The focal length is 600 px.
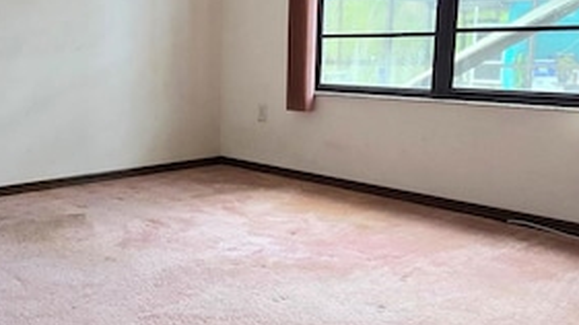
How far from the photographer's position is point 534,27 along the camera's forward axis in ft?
10.5

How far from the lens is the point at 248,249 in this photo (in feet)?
8.85

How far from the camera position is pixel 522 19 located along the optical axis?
326 cm

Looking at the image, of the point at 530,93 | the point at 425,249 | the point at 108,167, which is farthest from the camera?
the point at 108,167

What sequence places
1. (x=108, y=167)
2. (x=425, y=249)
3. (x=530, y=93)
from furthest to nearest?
(x=108, y=167) → (x=530, y=93) → (x=425, y=249)

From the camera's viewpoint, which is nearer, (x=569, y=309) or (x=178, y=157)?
(x=569, y=309)

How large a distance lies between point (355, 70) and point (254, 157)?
3.42ft

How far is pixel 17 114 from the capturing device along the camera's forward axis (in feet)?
11.4

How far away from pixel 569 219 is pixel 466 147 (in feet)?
2.01

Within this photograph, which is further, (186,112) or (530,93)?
(186,112)

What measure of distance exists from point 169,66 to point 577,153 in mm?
2622

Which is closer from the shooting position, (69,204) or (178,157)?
(69,204)

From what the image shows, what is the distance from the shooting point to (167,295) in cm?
214

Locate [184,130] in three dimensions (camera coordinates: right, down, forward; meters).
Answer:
(-0.82, -0.24, 4.49)

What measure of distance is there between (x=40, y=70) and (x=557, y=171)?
2.93 meters

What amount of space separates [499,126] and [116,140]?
2387 mm

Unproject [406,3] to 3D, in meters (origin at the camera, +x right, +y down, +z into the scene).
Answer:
(0.67, -0.95, 3.69)

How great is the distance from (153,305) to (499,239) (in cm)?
174

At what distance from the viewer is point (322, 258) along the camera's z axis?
2.64 meters

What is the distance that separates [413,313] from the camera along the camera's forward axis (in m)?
2.11

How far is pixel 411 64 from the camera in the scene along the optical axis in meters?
3.74

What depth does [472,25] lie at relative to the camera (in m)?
3.43

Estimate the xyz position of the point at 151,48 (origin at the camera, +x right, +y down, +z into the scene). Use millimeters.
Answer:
(-993, -812, 4166)
